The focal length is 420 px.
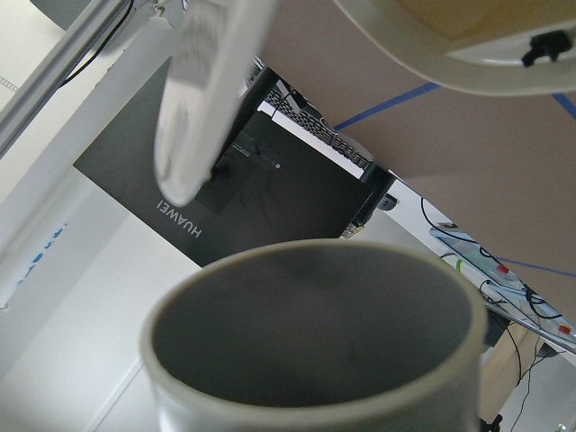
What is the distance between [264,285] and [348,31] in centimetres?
37.9

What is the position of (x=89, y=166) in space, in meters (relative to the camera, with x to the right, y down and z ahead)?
(-0.408, -0.098, 0.851)

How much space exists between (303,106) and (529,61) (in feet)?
2.443

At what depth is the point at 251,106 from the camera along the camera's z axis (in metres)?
0.756

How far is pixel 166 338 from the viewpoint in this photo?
0.120 m

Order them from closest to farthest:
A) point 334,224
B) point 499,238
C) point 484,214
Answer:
point 484,214 → point 499,238 → point 334,224

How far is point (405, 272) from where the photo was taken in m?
0.141

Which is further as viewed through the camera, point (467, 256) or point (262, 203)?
point (467, 256)

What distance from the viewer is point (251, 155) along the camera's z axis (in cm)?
82.4

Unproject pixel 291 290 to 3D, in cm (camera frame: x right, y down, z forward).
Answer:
(0.1, 2.8, 15.2)

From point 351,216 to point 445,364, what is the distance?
695 millimetres

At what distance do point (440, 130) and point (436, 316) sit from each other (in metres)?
0.423

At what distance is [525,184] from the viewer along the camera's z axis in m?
0.491

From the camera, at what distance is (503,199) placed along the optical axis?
0.562 metres

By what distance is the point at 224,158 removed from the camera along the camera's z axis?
0.826 m

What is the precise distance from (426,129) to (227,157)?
421 mm

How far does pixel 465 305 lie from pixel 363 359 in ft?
0.141

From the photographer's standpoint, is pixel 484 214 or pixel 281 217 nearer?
pixel 484 214

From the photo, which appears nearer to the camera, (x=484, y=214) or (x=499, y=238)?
(x=484, y=214)

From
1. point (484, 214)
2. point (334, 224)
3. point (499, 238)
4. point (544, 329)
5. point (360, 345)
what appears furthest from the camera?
point (544, 329)

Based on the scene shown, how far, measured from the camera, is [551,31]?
0.425ft

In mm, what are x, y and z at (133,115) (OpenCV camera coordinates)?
(-325, -207, 870)

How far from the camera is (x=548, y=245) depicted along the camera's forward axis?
59.6 centimetres
